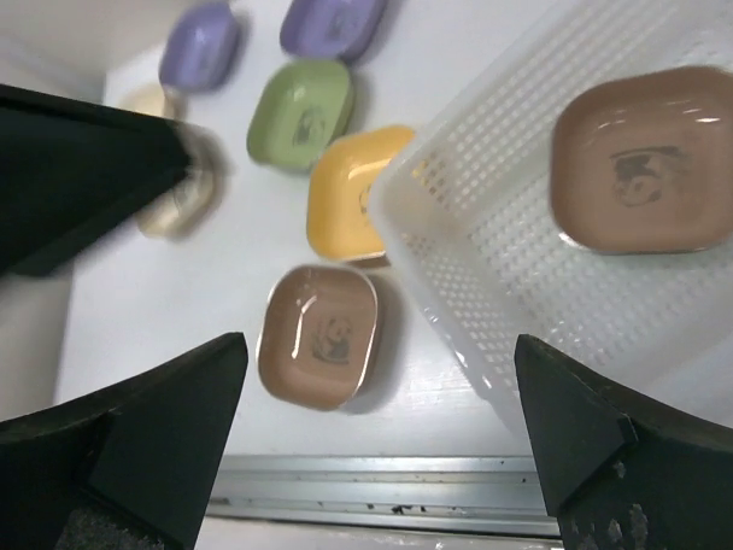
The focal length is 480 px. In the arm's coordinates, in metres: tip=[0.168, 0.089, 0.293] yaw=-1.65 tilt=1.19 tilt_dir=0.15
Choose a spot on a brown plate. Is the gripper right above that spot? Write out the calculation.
Brown plate: pixel (657, 153)
Going straight down, the gripper lands at: (560, 386)
Offset right in the image ≈ 0.094 m
Offset up in the image ≈ 0.174 m
Image right, in the arm's axes = (cos(yaw), sin(yaw)) = (cos(-1.65), sin(-1.65)) = (-0.079, -0.997)
Image up, in the arm's axes = (-sin(yaw), cos(yaw)) = (0.997, -0.079)
Move = offset right · image right + offset up · image up = 0.094 · (-0.079, -0.997) + 0.174 · (0.997, -0.079) = (0.166, -0.107) m
Goal = tip + move = (0.168, 0.089) + (0.166, -0.107) = (0.334, -0.018) m
Distance to move = √(0.166² + (-0.107)²) = 0.197 m
Lined up (within 0.02 m)? 0.197 ≥ 0.02, so no
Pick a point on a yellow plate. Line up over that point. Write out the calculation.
Yellow plate: pixel (341, 232)
Going straight down, the gripper lands at: (560, 386)
Offset right in the image ≈ -0.220 m
Offset up in the image ≈ 0.174 m
Image right, in the arm's axes = (cos(yaw), sin(yaw)) = (cos(-1.65), sin(-1.65)) = (-0.079, -0.997)
Image up, in the arm's axes = (-sin(yaw), cos(yaw)) = (0.997, -0.079)
Move = offset right · image right + offset up · image up = -0.220 · (-0.079, -0.997) + 0.174 · (0.997, -0.079) = (0.191, 0.206) m
Goal = tip + move = (0.168, 0.089) + (0.191, 0.206) = (0.359, 0.295) m
Distance to move = √(0.191² + 0.206²) = 0.281 m
Lined up before moving (within 0.02 m)? 0.281 ≥ 0.02, so no
